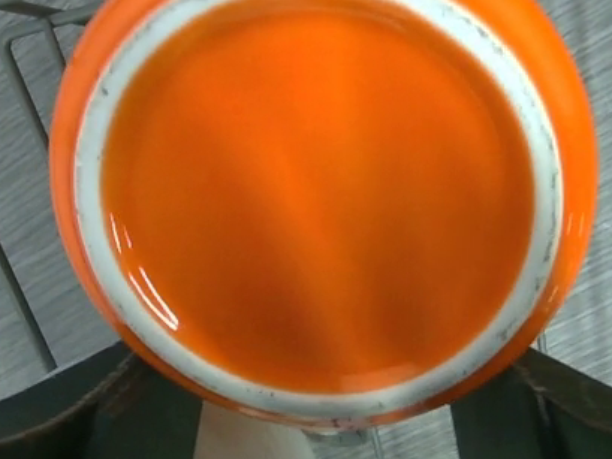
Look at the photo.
### what depth is the surface at column 93, row 359 at
4.1 inches

### How far away from the viewer does the surface at column 87, row 162 sit?
3.2 inches

### What's the depth of the surface at column 443, row 44 in this frame?
2.7 inches

